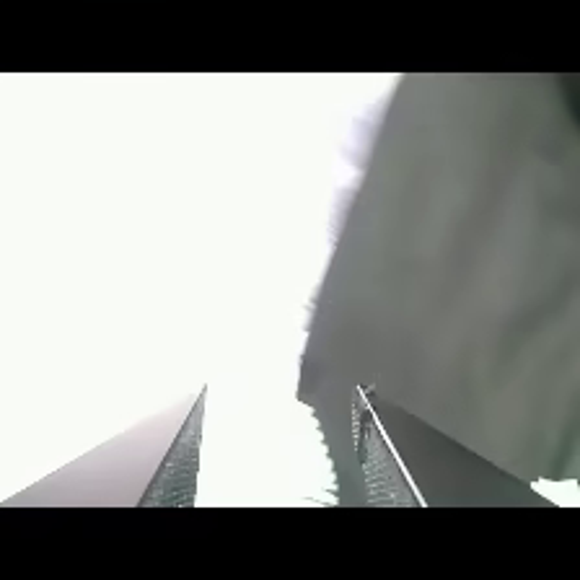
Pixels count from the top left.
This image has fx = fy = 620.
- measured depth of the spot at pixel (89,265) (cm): 32.9
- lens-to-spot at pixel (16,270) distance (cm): 31.8
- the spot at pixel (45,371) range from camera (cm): 32.8
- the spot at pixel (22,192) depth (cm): 31.5
